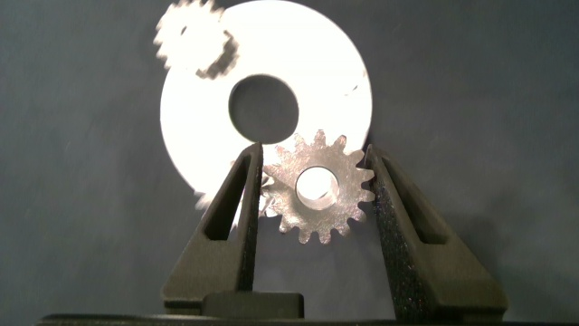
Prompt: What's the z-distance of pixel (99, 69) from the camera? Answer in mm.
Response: 206 mm

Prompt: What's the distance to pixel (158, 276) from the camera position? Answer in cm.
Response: 21.3 cm

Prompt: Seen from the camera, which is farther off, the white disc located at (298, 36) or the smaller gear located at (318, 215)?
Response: The white disc

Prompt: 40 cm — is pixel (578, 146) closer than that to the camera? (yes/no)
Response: Yes

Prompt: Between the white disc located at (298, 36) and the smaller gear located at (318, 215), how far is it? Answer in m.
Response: 0.133 m

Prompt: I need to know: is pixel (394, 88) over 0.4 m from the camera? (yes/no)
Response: No

